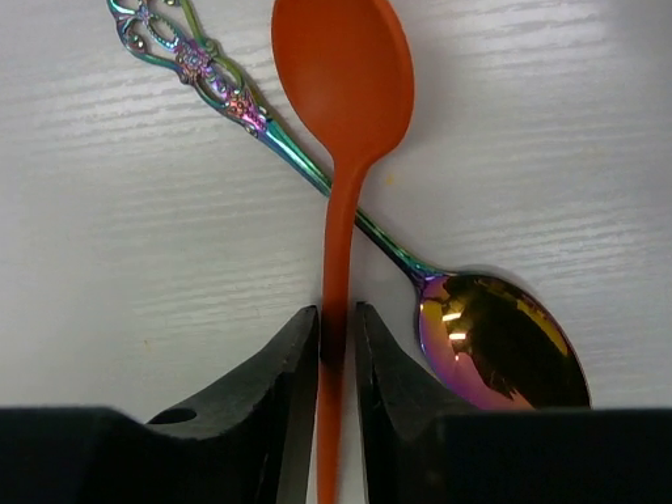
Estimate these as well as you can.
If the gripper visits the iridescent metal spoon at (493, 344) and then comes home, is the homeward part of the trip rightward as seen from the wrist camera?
no
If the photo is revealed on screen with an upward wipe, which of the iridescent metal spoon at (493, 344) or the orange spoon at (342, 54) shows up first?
the iridescent metal spoon
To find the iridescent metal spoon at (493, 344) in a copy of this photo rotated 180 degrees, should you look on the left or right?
left
